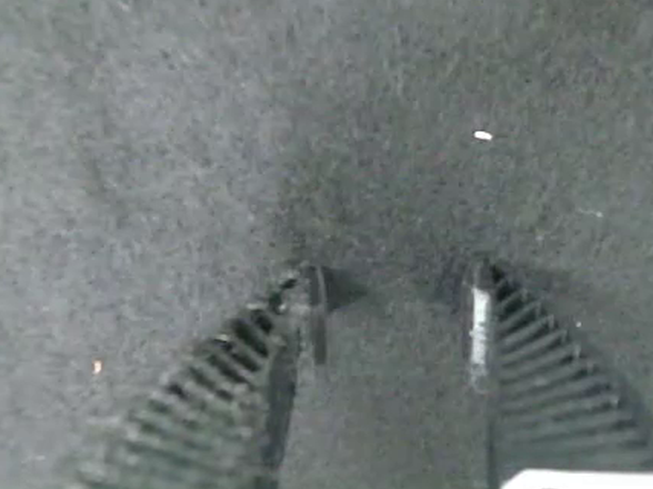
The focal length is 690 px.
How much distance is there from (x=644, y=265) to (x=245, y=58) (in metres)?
0.08

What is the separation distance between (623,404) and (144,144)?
0.08m

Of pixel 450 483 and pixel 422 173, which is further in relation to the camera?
pixel 450 483

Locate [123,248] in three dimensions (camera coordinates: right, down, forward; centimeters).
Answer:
(-3.3, 0.0, 11.7)

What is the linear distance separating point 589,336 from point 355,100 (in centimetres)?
6.1

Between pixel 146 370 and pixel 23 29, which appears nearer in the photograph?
pixel 23 29

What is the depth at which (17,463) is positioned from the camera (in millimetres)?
136

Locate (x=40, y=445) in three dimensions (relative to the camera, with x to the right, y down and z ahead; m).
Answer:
(-0.052, 0.036, 0.134)

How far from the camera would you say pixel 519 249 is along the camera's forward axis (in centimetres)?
11.8

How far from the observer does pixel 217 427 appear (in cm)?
9.2

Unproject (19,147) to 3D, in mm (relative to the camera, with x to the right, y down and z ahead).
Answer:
(-47, -15, 110)

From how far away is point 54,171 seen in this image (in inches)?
4.41

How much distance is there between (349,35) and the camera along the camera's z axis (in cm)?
10.3

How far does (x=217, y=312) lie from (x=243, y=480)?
4.1 centimetres

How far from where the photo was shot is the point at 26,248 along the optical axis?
117 mm

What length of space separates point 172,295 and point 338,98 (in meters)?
0.04

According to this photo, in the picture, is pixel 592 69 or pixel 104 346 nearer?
pixel 592 69

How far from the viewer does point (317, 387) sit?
12.9cm

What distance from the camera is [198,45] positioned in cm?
10.4

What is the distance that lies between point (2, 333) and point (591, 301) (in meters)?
0.10

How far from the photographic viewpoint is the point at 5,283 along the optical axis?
0.12 meters
